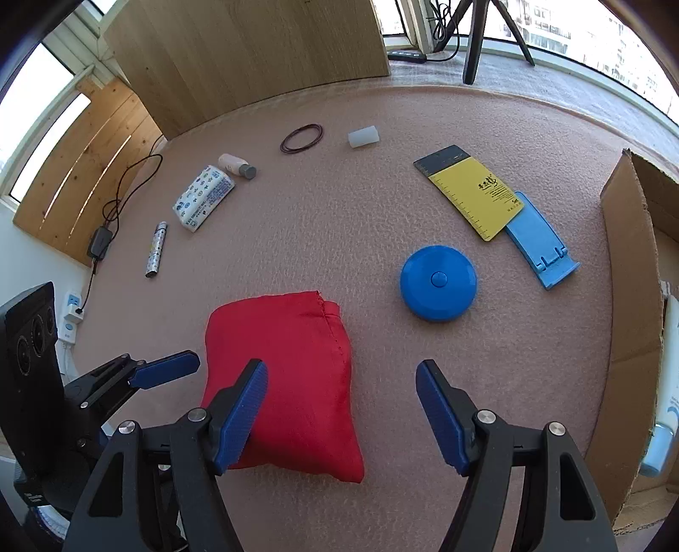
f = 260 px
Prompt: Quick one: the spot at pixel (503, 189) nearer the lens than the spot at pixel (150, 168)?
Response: Yes

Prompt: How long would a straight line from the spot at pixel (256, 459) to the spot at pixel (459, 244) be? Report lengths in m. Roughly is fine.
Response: 0.19 meters

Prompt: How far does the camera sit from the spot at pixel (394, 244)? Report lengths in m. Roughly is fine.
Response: 0.19 meters

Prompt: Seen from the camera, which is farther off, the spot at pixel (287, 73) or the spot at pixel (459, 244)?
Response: The spot at pixel (287, 73)

